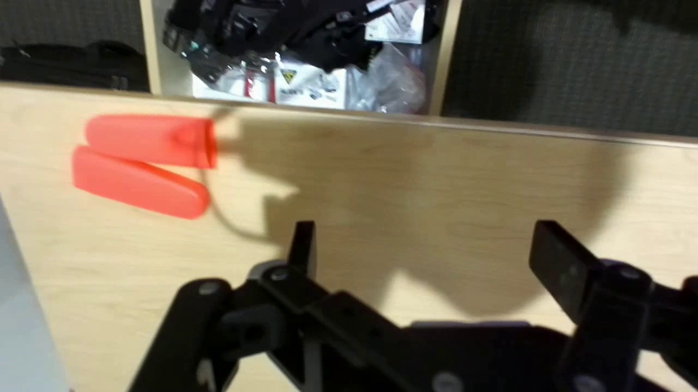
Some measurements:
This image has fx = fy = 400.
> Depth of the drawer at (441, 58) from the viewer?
41.5 centimeters
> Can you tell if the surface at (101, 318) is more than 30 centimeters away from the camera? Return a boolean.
true
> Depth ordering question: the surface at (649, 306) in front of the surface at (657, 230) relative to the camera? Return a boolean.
true
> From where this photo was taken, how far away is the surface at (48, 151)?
36.4 centimeters
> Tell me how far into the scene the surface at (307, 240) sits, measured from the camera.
13.7 centimeters
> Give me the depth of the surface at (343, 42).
42.3 centimeters
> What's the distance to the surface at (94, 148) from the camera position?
34.4 centimeters
